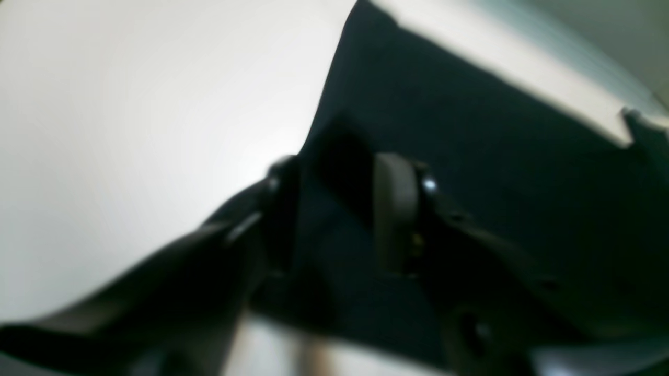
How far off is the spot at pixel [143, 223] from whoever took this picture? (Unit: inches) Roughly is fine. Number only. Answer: 7
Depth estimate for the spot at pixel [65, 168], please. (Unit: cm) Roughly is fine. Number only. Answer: 17
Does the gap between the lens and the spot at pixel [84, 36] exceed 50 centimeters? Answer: nope
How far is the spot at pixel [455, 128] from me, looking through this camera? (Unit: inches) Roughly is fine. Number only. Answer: 11
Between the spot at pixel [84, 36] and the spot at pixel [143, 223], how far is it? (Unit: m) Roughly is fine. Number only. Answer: 0.16
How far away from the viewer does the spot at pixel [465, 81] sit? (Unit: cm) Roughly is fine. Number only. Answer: 32
